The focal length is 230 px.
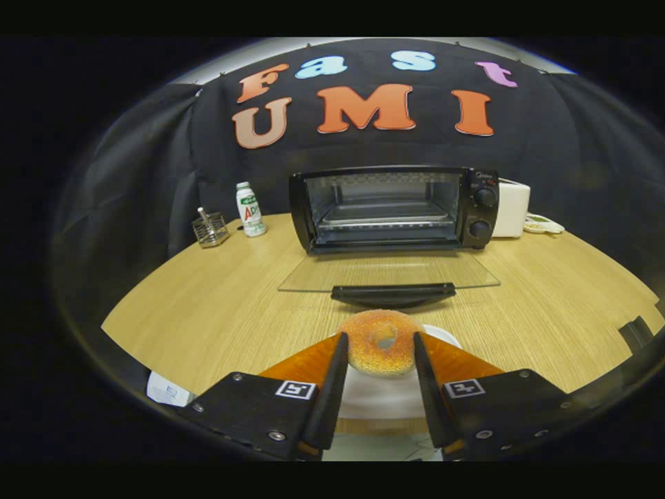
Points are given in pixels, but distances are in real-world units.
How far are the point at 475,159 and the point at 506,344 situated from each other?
0.821 m

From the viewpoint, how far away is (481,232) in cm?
32.4

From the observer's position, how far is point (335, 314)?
0.285 meters

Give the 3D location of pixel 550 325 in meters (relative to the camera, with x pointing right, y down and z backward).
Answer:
(0.256, 0.106, -0.160)

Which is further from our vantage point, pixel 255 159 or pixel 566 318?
pixel 255 159

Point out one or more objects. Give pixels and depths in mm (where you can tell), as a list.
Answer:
- small wire holder (210,229)
- dark handle (393,294): 251 mm
- white plate (376,402): 150 mm
- white box (512,208): 357 mm
- bagel (381,341)
- small dish (543,223): 421 mm

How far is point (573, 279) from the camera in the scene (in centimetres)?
21.0

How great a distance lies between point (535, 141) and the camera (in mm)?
528

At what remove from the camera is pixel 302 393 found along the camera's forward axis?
6.7 cm

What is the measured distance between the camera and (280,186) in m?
0.987

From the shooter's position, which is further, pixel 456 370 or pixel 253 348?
pixel 253 348

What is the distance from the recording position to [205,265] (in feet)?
1.786

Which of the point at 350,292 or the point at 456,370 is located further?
the point at 350,292

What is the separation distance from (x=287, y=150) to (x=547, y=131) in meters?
1.139

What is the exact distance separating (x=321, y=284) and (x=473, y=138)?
82.5cm

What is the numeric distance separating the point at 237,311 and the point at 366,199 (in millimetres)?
438

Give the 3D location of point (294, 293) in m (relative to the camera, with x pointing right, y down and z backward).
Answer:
(-0.063, 0.079, -0.354)

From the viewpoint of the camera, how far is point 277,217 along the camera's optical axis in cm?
90.7
